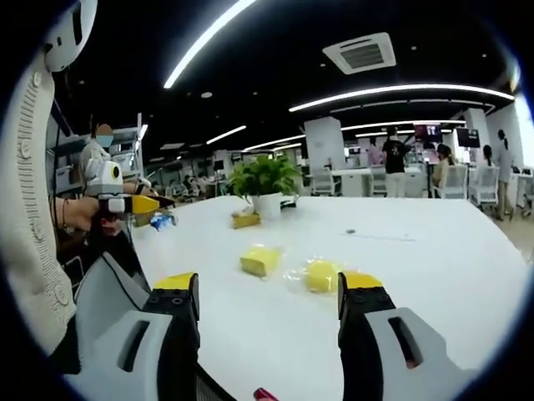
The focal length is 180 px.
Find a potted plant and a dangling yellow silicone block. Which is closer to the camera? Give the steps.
Potted plant: at (262, 180), depth ≈ 80.7 cm
Dangling yellow silicone block: at (260, 261), depth ≈ 41.3 cm
Depths: 41.3 < 80.7
Closer to the camera: dangling yellow silicone block
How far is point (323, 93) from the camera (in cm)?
357.8
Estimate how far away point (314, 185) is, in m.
3.655
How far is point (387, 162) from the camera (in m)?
2.335
